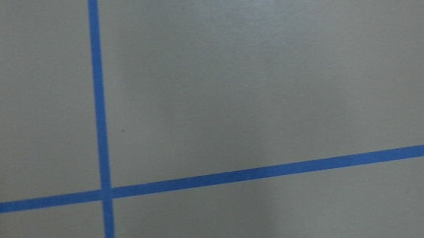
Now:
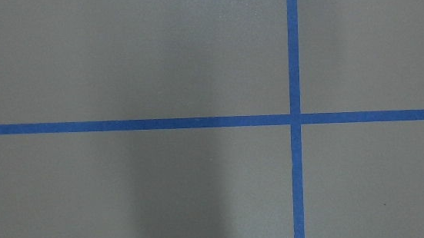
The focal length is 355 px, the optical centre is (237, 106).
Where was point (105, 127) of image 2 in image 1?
[341, 162]
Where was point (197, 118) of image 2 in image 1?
out of view
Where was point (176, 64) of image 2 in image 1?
[410, 86]
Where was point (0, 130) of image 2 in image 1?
[226, 178]
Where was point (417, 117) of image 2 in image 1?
out of view
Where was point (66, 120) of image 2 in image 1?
[298, 159]
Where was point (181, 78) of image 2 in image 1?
[417, 101]
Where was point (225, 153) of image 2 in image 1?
out of view
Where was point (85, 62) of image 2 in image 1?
[310, 95]
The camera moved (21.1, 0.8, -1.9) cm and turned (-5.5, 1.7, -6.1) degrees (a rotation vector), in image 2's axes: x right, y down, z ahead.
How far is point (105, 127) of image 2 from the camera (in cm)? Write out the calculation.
Match in image 1: (341, 162)
Lens distortion: small
Corrected for the turn = (341, 162) rotated by (5.5, -1.7, 6.1) degrees = (324, 137)
Disparity in x = 324 − 105 = 219 px
Pixels from centre = 324 − 237 = 87 px
Depth = (focal length × move right − pixels from centre × move ahead) ÷ disparity = (355 × 21.1 − 87 × (-1.9)) ÷ 219 = (7490.5 − (-165.3)) ÷ 219 = 7655.8 ÷ 219 = 35.0 cm
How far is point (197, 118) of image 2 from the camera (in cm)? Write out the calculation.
Match in image 1: out of view, so can't triangulate
Depth ≈ 34.7 cm
